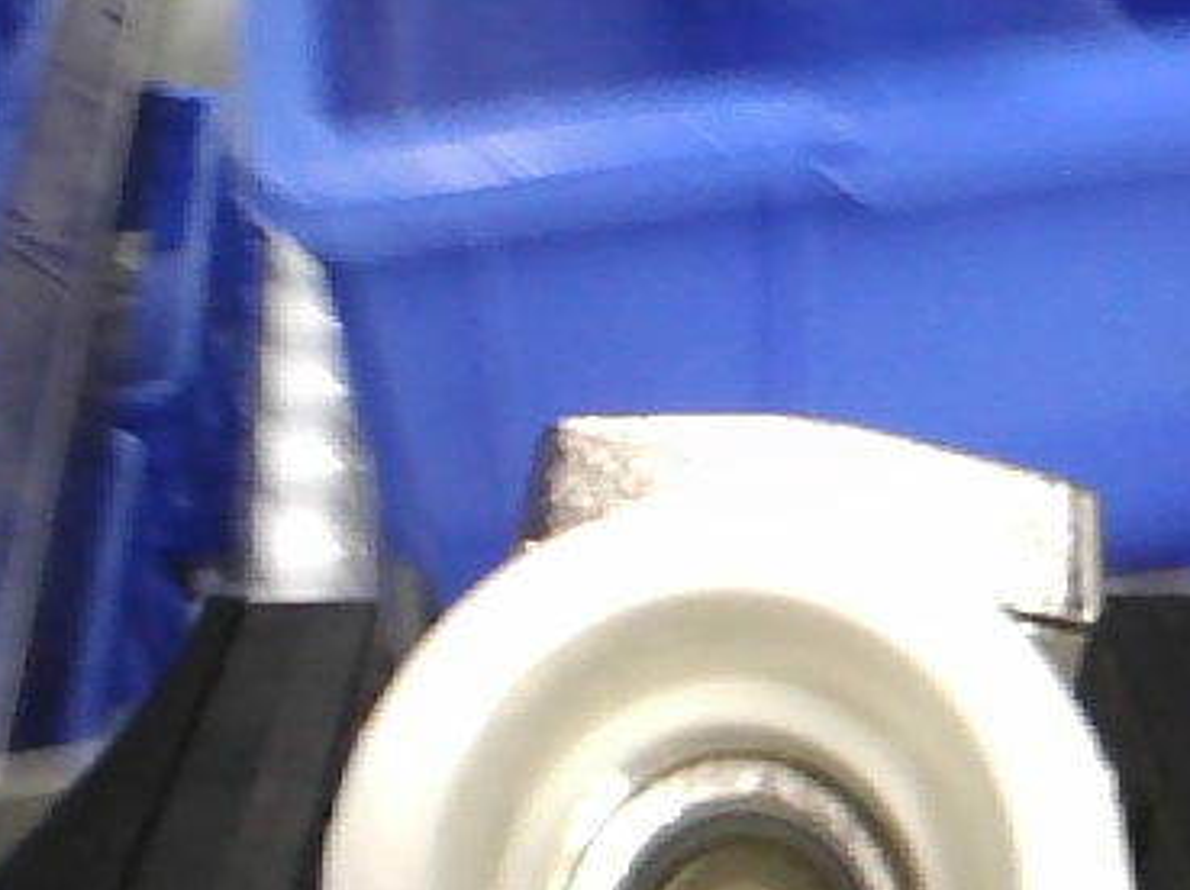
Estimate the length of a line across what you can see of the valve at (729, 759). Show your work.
Actual span ≈ 4.3 cm
Edges: (353, 759), (1104, 759)
Apparent span = 1104 - 353 = 751 px
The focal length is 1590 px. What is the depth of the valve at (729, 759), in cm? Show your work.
Distance = focal length * actual span / apparent span = 1590 * 4.3 / 751 = 9.1 cm
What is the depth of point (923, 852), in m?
0.09
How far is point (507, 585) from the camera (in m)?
0.10
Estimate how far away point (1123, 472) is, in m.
0.44
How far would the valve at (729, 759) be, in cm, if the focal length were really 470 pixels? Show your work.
Distance = focal length * actual span / apparent span = 470 * 4.3 / 751 = 2.7 cm
